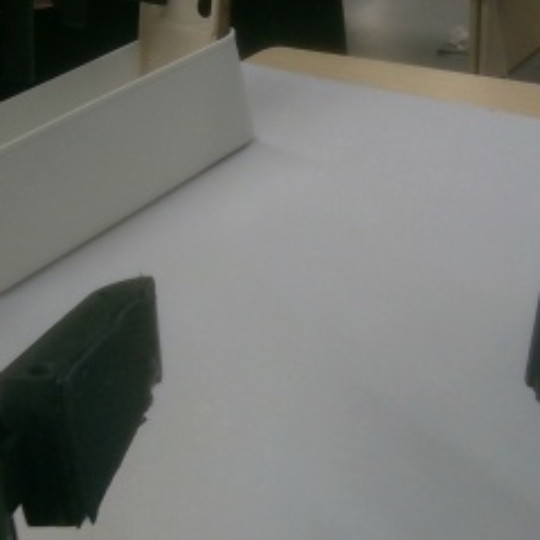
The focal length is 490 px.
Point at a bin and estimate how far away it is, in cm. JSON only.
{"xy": [68, 145], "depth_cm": 33.9}
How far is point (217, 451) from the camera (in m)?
0.232
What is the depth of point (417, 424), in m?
0.222
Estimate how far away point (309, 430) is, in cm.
23.0
